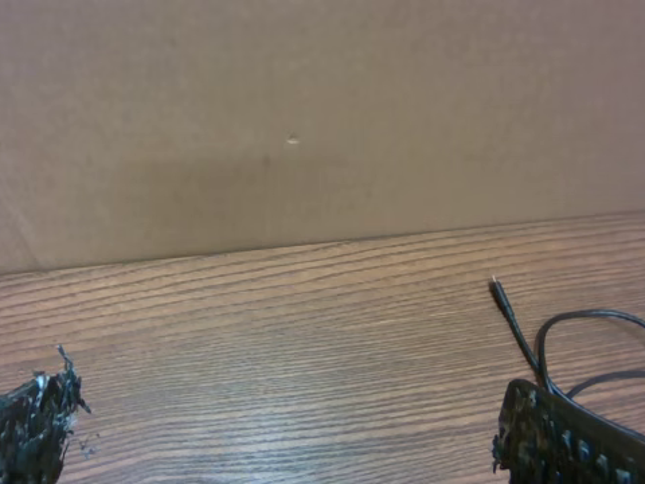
From the viewpoint of this photo, the point at x=347, y=104 is 29.1 centimetres away.
From the viewpoint of this photo, the point at x=637, y=160 is 41.3 centimetres away.
From the viewpoint of this photo, the point at x=242, y=308 is 33.9 centimetres away.
From the viewpoint of this photo, the point at x=550, y=114 is 34.5 centimetres away.
